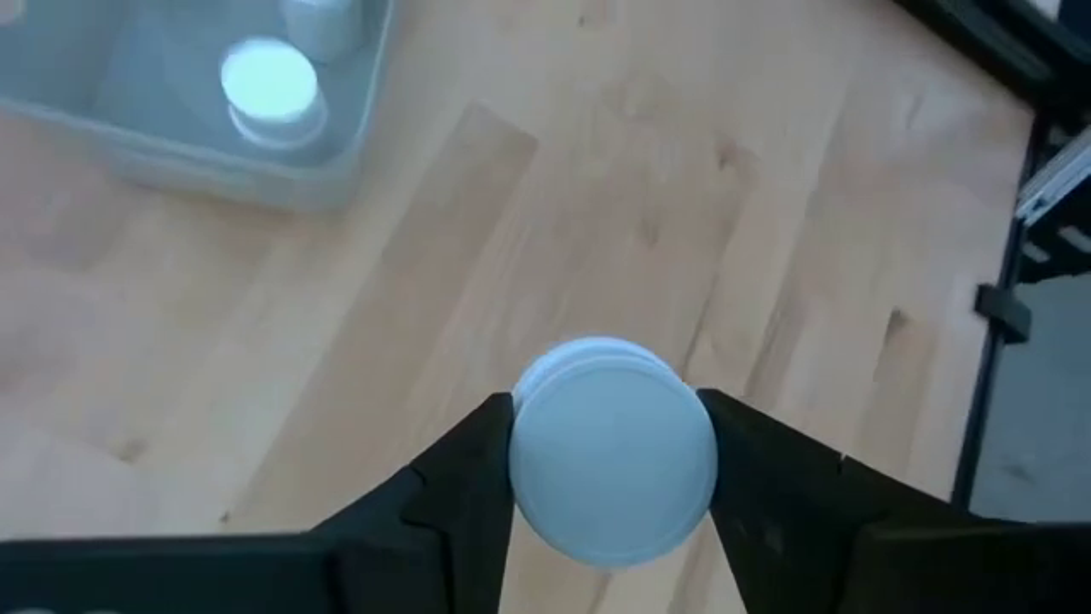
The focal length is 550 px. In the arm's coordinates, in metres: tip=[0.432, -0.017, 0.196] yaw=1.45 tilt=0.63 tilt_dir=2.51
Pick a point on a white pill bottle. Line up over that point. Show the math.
White pill bottle: at (614, 447)
Spot straight below the gripper: (600, 408)
Offset right in the image ≈ -0.005 m (as if seen from straight overhead; perspective puts the point's pixel right of the landing spot)
Offset up in the image ≈ -0.007 m
Image right, in the arm's axes = (cos(yaw), sin(yaw)) = (cos(1.45), sin(1.45)) = (0.121, 0.993)
Image up, in the arm's axes = (-sin(yaw), cos(yaw)) = (-0.993, 0.121)
Move = offset right × image right + offset up × image up = -0.005 × (0.121, 0.993) + (-0.007) × (-0.993, 0.121) = (0.006, -0.006) m
Goal = tip + move = (0.432, -0.017) + (0.006, -0.006) = (0.438, -0.023) m
Distance to move = √(0.006² + (-0.006)²) = 0.008 m
Lined up before the move (within 0.02 m)? 0.008 < 0.02, so yes
